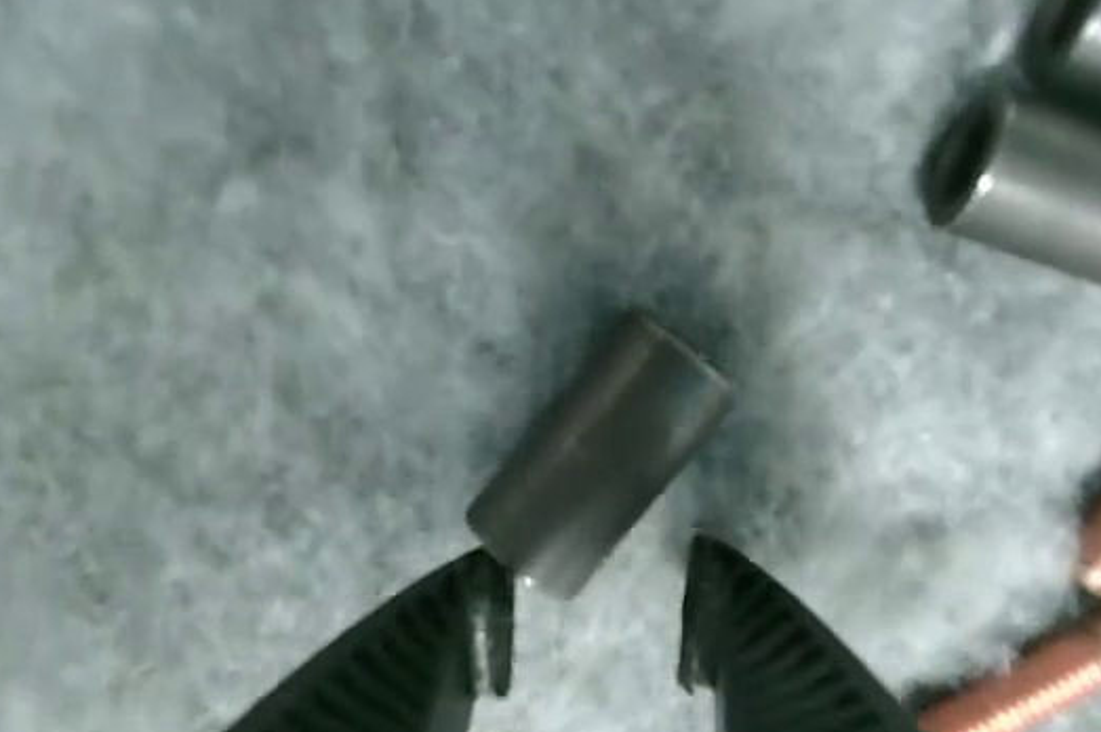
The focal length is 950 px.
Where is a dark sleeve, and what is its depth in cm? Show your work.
Position in the image: (605, 453)
Edge pixels: (509, 567), (688, 346)
Size in pixels = sqrt((688 - 509)**2 + (567 - 346)**2) = 284 px
True size ~ 3.5 cm
Distance from the camera = focal length * true size / size in pixels = 950 * 3.5 / 284 = 11.7 cm
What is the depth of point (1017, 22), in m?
0.117
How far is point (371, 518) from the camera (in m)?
0.123
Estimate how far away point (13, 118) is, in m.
0.113
